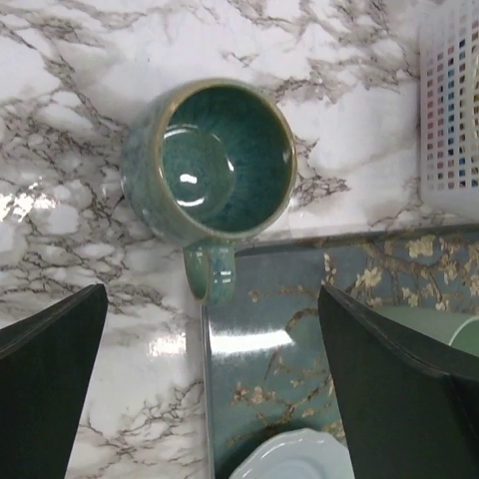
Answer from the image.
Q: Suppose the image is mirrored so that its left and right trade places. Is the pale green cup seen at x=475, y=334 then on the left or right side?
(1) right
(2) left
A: 2
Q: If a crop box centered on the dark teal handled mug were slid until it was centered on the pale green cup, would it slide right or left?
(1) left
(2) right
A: 2
